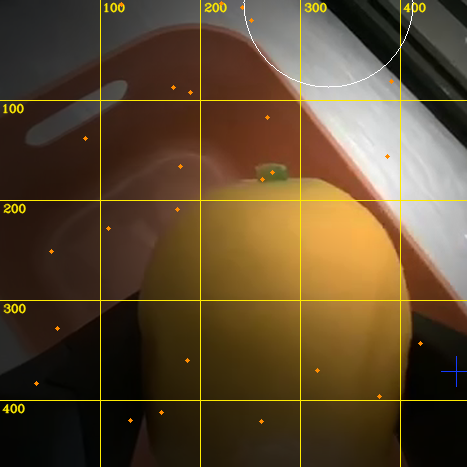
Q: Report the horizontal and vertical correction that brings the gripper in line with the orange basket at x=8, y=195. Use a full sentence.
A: Depth aside, aligning with the orange basket at x=8, y=195 needs a move of 10.5 centimeters to the left and 1.0 centimeters up.
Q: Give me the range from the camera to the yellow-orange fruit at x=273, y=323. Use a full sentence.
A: The estimated depth of the yellow-orange fruit at x=273, y=323 from the camera is 7.0 centimeters.
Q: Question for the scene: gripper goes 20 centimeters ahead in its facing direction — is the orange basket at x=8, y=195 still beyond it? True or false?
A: False.
